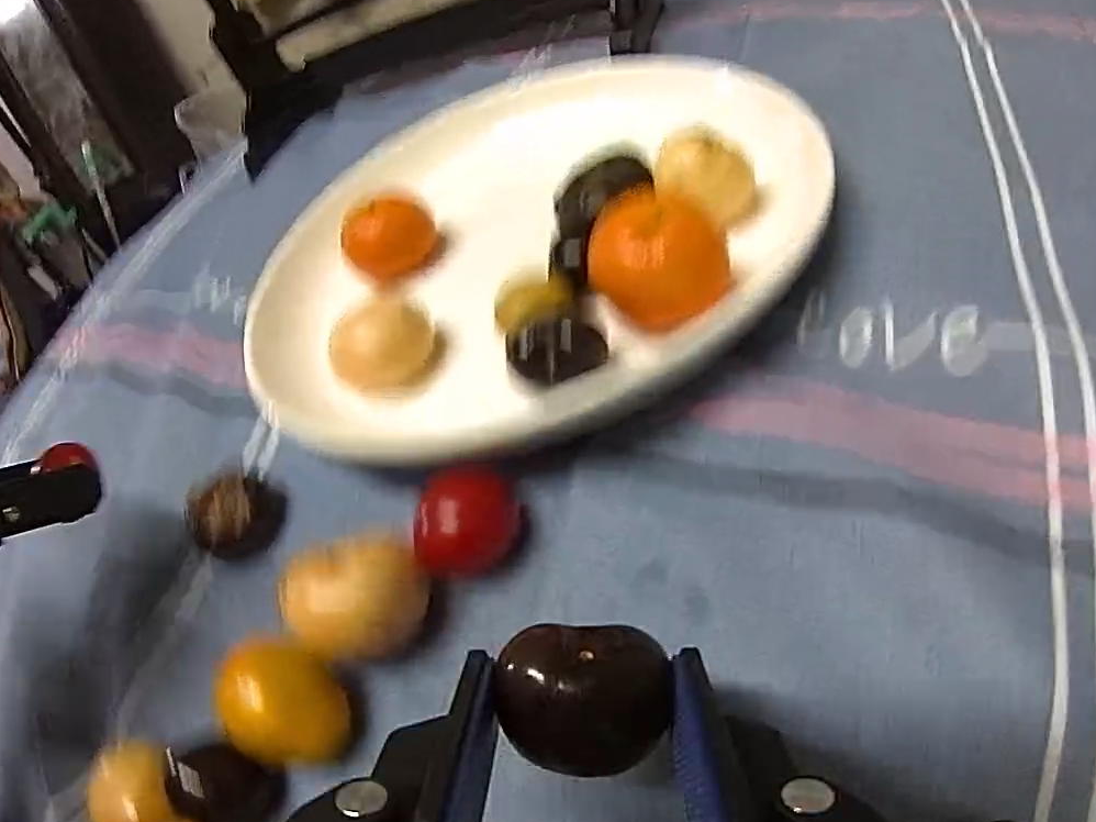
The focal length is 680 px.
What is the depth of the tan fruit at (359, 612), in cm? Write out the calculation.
True span ≈ 3.6 cm
Edges: (343, 539), (371, 661)
Apparent span = √((371 − 343)² + (661 − 539)²) = 125 px
Distance = focal length × true span / apparent span = 680 × 3.6 / 125 = 19.6 cm
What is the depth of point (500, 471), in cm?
21.9
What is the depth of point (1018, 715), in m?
0.13
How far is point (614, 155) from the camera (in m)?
0.25
